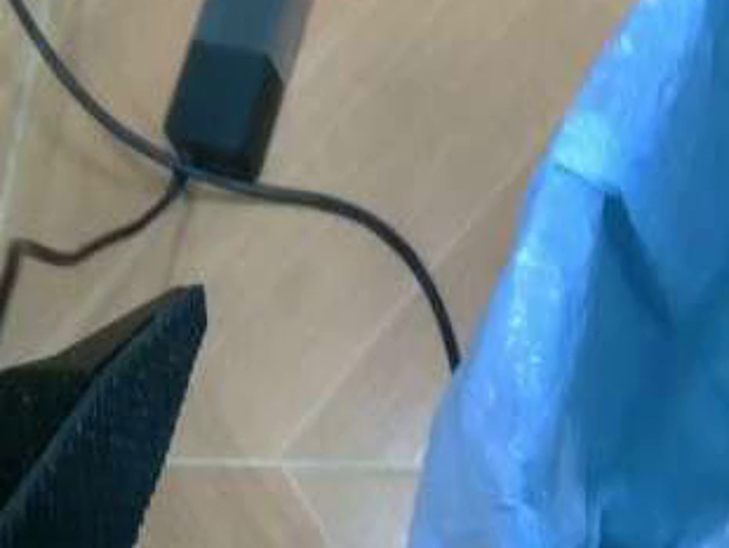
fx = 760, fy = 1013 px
**Question:** Camera-to-surface at [478, 146] range (millimetres)? Leave out the unit.
**Answer:** 427

**Question:** Camera-to-surface at [410, 433] range (millimetres)? Leave out the unit.
**Answer:** 389

**Question:** Camera-to-surface at [125, 71] range (millimetres)? Leave out the unit.
**Answer:** 504

**Question:** Camera-to-surface at [323, 252] range (millimetres)? Leave out the unit.
**Answer:** 430

**Question:** Camera-to-surface at [502, 10] range (millimetres)? Leave out the unit.
**Answer:** 450

